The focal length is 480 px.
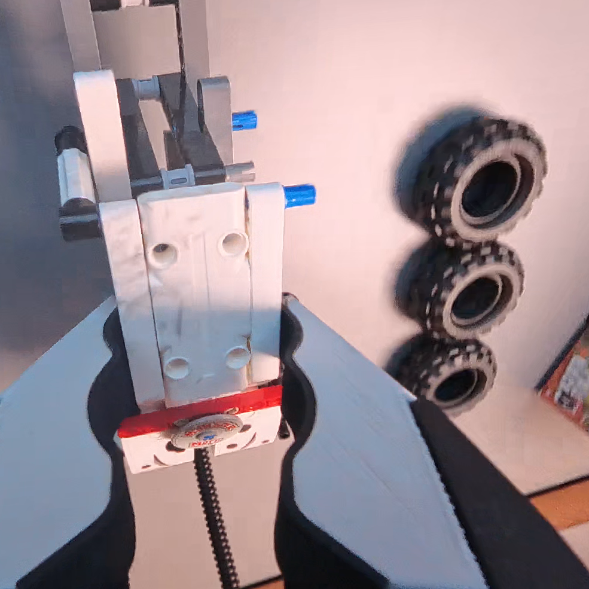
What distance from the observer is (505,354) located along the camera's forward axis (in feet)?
1.084

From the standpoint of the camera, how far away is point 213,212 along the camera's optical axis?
0.107 m

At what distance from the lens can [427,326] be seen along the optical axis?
0.263 meters

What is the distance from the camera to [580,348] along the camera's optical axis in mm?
337

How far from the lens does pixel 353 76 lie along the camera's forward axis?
0.211 m

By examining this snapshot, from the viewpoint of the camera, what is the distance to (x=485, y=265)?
0.827ft

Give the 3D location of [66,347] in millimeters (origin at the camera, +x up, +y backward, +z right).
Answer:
(-12, -100, -52)

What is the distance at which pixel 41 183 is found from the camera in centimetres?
18.1

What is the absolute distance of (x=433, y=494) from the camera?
0.077 meters

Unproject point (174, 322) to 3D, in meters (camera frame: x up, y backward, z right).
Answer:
(-0.007, -0.115, -0.030)

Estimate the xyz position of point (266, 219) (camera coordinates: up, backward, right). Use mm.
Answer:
(16, -113, -8)

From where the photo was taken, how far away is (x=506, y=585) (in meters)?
0.065
